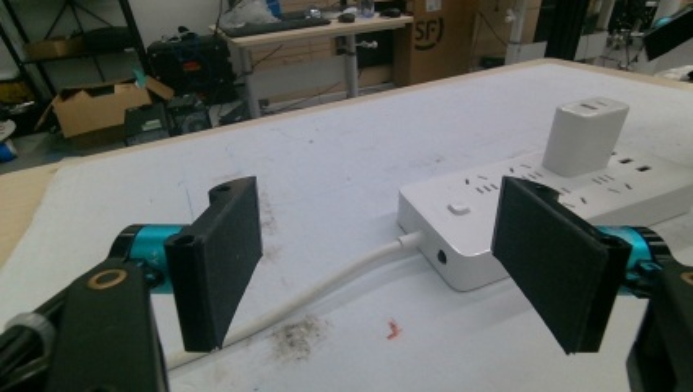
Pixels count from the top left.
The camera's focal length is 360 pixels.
proximity winner the spot at (384, 329) vs the spot at (139, 25) = the spot at (384, 329)
camera-nearest of the spot at (412, 139) and the spot at (522, 82) = the spot at (412, 139)
lens-to-spot at (474, 134) distance = 41.1 centimeters
camera-to-spot at (286, 18) distance = 165.5 centimeters
the spot at (530, 147) z distance from camera = 37.7 centimeters
the spot at (384, 329) / the spot at (412, 139) distance = 25.8 centimeters
